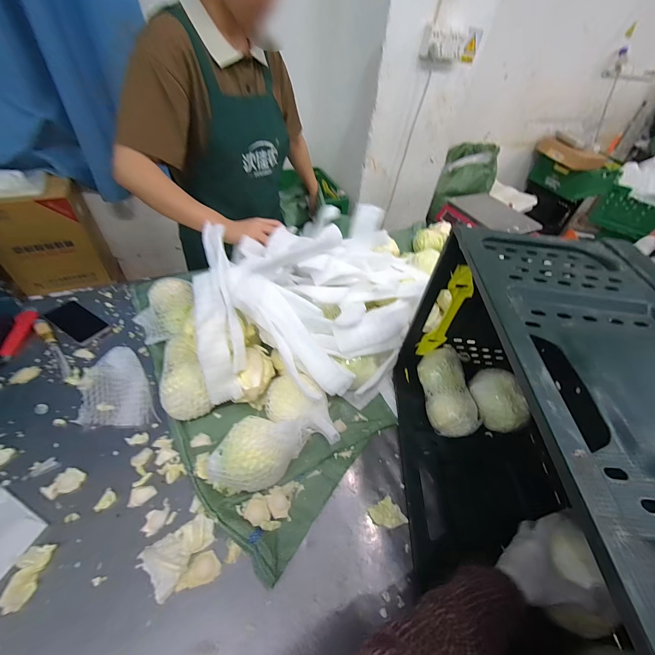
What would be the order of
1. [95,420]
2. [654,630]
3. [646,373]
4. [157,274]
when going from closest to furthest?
[654,630] < [646,373] < [95,420] < [157,274]

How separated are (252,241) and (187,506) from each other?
20.23 inches

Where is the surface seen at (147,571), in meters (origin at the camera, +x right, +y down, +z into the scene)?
(-0.263, 0.357, 0.454)

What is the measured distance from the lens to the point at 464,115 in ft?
6.179

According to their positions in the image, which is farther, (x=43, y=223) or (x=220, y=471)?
(x=43, y=223)

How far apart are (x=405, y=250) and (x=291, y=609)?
38.12 inches

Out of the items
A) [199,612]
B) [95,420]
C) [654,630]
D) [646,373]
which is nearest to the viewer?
[654,630]

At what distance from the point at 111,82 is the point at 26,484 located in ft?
4.127

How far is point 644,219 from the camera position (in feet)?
4.945

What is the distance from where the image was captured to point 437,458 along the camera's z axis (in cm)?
61.8

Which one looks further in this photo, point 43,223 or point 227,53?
point 43,223

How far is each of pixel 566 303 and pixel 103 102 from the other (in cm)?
150.0

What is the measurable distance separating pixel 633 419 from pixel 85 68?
1.619 m

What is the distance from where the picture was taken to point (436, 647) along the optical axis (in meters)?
0.313

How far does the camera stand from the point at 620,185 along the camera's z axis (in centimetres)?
148.5

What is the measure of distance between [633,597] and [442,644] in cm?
22.2

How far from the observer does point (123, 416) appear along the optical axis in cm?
61.7

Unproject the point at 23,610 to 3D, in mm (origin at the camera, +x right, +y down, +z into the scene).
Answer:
(-401, 374, 410)

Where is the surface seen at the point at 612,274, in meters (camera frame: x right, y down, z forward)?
(0.388, -0.073, 0.423)

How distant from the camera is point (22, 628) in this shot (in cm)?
40.0

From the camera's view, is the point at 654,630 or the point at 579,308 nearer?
the point at 654,630

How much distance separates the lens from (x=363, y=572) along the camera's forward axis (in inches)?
19.21

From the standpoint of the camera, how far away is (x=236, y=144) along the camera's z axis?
78.3 cm
